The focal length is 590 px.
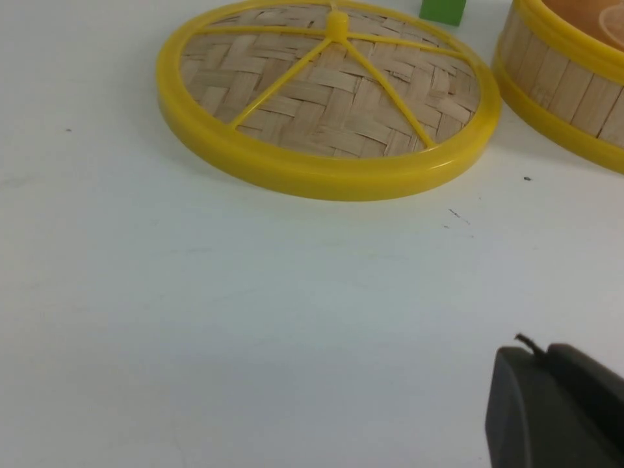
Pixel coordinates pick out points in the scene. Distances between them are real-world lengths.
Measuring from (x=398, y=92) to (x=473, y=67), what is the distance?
0.077 m

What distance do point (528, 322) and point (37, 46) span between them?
0.342 meters

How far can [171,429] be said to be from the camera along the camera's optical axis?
0.679 ft

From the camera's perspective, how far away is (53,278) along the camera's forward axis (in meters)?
0.250

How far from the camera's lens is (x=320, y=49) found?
0.345 metres

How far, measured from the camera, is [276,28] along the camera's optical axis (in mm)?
363

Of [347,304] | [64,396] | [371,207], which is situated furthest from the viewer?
[371,207]

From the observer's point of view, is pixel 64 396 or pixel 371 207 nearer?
pixel 64 396

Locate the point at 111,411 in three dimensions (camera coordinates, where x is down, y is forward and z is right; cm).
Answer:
(6.4, 20.9, -7.2)

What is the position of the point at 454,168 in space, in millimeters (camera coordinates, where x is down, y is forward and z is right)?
(-36, 322, 78)

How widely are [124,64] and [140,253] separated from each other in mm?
172

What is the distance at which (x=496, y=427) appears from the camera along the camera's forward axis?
4.49 inches

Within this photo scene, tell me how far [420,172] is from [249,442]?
166 millimetres

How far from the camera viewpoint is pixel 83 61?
378 millimetres

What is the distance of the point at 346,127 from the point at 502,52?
0.513ft

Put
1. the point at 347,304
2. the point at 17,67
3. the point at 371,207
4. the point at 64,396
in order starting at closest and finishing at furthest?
the point at 64,396, the point at 347,304, the point at 371,207, the point at 17,67

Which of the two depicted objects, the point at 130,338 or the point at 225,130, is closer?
the point at 130,338

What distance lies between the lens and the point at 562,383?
0.327ft

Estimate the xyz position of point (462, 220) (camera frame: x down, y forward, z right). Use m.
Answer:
(-0.007, 0.305, 0.078)

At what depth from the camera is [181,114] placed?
316mm

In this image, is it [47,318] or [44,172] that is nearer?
[47,318]

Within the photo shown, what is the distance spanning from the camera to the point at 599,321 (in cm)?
26.5

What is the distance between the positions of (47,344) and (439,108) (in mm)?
237
